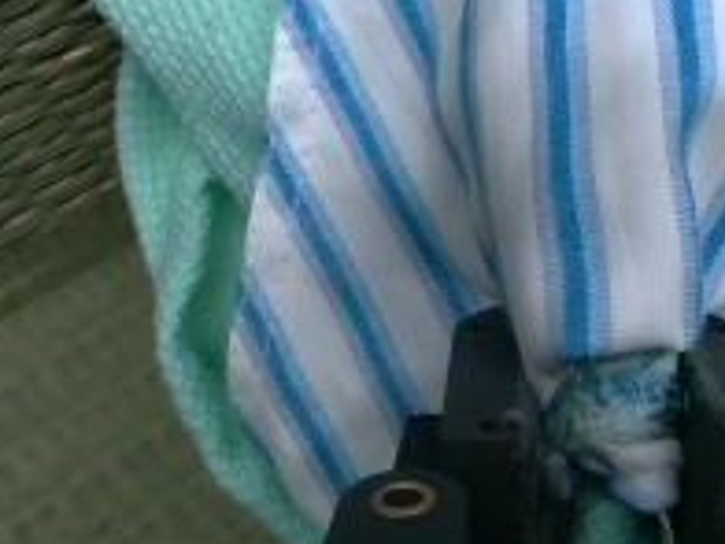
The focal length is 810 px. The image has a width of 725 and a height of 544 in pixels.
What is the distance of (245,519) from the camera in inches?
11.61

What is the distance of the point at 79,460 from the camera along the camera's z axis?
1.041 ft

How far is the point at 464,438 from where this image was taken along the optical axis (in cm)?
7.4

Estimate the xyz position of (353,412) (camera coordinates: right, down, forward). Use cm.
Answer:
(-0.1, 2.1, 12.0)

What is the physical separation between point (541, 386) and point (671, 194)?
2.6 cm

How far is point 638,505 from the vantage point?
0.281ft

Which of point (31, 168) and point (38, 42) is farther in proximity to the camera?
point (31, 168)

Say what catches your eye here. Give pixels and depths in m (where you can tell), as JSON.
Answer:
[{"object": "green cloth", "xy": [175, 172]}, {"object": "striped towel", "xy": [608, 172], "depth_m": 0.082}]

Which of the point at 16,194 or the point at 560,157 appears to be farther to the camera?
the point at 16,194

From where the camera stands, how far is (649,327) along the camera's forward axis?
83 millimetres

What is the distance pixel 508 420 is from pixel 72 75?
0.294m

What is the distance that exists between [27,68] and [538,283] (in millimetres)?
281

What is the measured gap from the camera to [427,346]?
0.116 m

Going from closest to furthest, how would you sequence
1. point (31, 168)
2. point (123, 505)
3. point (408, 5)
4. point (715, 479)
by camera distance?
point (715, 479), point (408, 5), point (123, 505), point (31, 168)

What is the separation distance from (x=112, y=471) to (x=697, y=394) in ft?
0.892

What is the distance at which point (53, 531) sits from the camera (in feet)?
1.001

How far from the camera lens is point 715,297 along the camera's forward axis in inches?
3.49

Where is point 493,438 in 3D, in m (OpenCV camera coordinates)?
(0.012, 0.016, 0.074)
